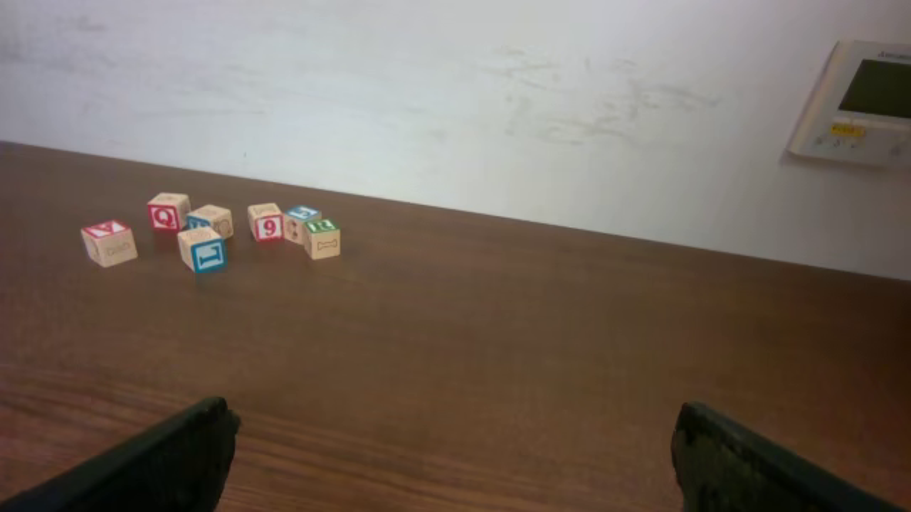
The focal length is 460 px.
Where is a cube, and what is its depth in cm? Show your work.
Location: (108, 241)
Edge pixels: (103, 222), (115, 263)
Apparent size = √((115 − 103)² + (263 − 222)²) = 43 px
Actual size ≈ 4.0 cm
Distance from the camera = focal length × actual size ÷ apparent size = 460 × 4.0 ÷ 43 = 42.8 cm
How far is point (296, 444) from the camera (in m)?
0.286
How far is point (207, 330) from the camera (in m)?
0.367
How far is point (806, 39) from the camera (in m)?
0.495
